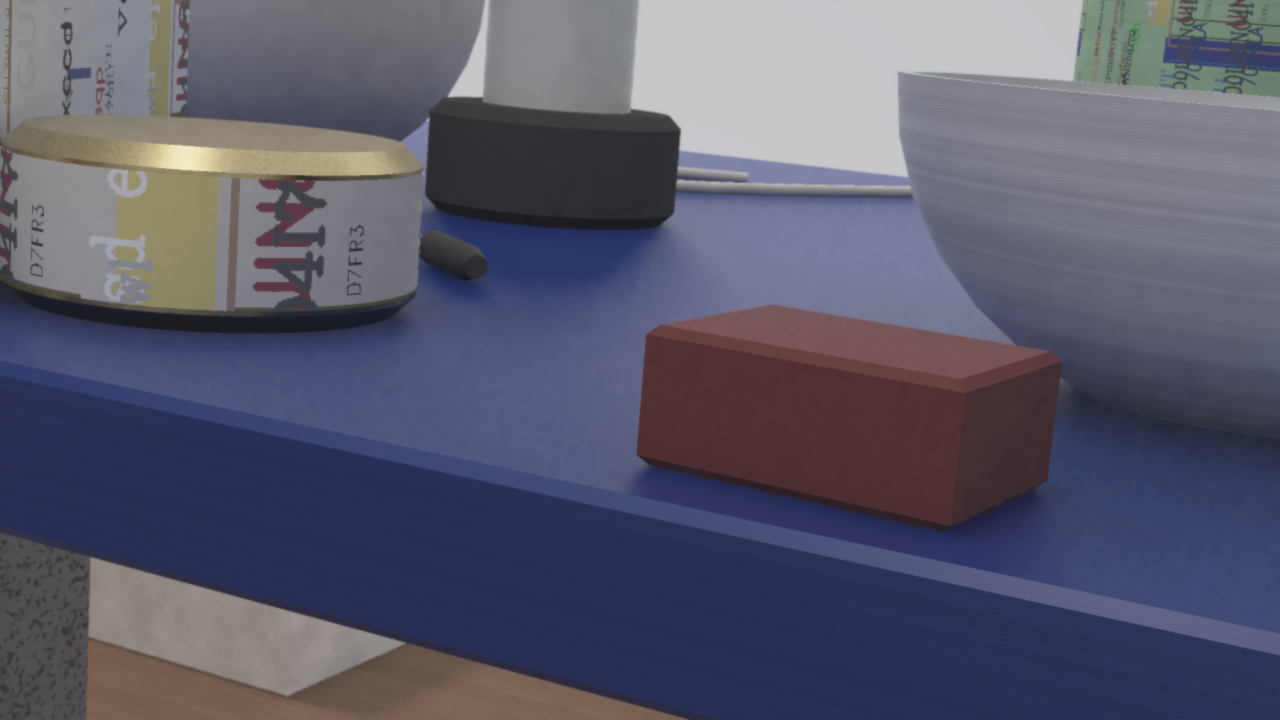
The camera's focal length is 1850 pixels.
Query: What margin of depth does the can at [208, 223] have over point [1170, 148] in cm? Roughly is fine.
Result: 5 cm
Query: From the camera's point of view, is the plug at [452, 255] more than 90 cm away?
Result: no
Query: Quick one: depth of the block at [849, 412] in cm? Roughly is fine.
Result: 26 cm
Query: please estimate depth for point [192, 129]
Answer in cm. Roughly is fine.
Result: 39 cm
Query: Taking 20 cm as the threshold, is point [741, 438] beyond it from the camera?
Result: yes
